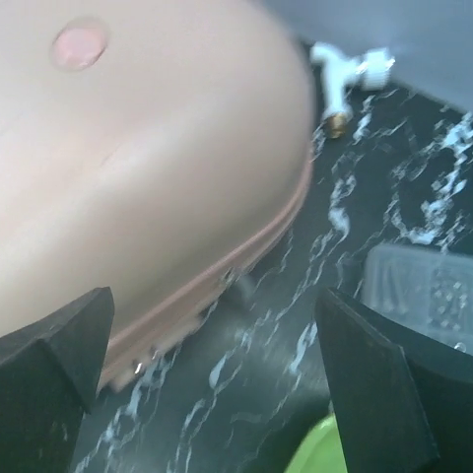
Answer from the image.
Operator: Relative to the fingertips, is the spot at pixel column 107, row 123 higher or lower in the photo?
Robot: higher
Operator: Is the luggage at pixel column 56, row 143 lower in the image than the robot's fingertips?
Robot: no
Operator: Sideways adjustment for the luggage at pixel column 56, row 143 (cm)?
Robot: left by 7.3 centimeters
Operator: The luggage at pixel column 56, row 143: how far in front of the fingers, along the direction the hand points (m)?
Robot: approximately 0.082 meters
